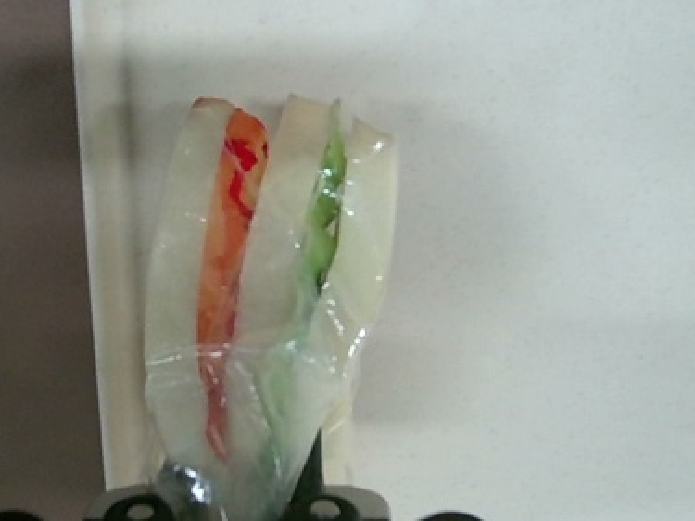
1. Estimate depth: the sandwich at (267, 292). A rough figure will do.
5 inches
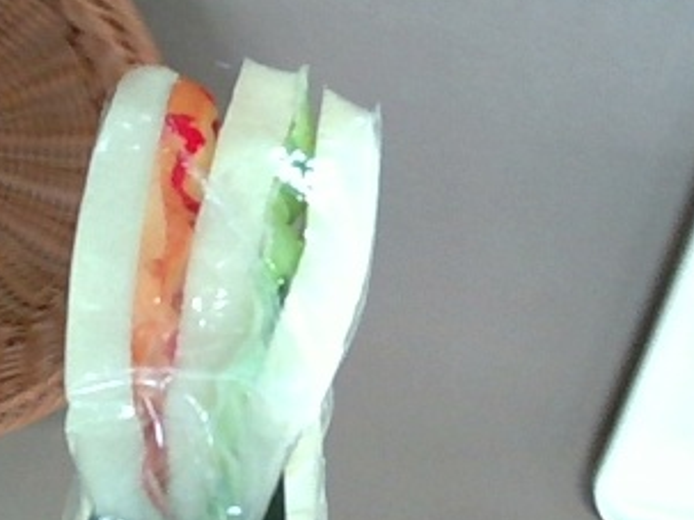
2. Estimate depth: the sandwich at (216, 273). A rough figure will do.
5 inches
